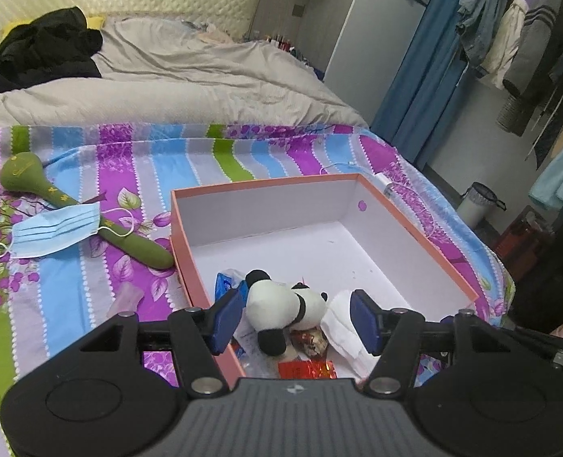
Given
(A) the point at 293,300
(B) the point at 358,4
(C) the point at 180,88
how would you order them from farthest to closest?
(B) the point at 358,4 → (C) the point at 180,88 → (A) the point at 293,300

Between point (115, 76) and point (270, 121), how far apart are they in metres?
0.522

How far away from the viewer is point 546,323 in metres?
1.070

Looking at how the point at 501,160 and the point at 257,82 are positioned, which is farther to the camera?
the point at 501,160

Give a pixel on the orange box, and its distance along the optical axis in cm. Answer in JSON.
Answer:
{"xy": [405, 249], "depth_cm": 47.6}

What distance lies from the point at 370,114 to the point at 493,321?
2.171 meters

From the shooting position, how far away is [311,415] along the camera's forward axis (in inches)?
1.95

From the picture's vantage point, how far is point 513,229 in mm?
1355

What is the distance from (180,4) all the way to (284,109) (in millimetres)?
1303

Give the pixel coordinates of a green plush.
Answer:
(35, 174)

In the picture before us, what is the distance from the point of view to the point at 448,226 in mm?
683

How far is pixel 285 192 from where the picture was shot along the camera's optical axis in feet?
1.604

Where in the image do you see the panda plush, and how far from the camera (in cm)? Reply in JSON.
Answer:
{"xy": [281, 307], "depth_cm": 32.0}

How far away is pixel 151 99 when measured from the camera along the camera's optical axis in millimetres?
619

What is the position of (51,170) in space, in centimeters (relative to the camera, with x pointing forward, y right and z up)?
(47.6, -47.0, 11.5)

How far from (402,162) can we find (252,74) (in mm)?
567

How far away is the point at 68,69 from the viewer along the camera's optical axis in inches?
25.88

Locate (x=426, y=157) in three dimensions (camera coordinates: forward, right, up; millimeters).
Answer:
(2187, 1157, 573)

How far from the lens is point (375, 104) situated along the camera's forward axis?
2293 mm

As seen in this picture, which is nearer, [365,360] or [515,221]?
[365,360]
